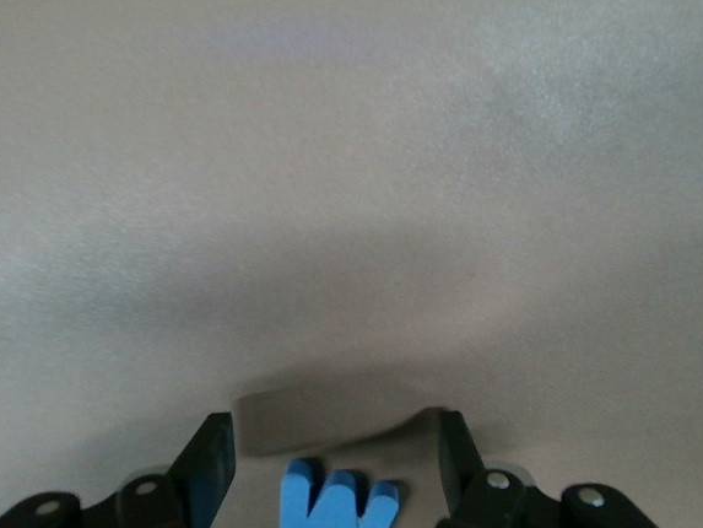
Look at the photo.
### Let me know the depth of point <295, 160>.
Approx. 14.6 cm.

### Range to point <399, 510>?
Approx. 16.1 cm.

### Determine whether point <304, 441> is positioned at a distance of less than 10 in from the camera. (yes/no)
Yes.

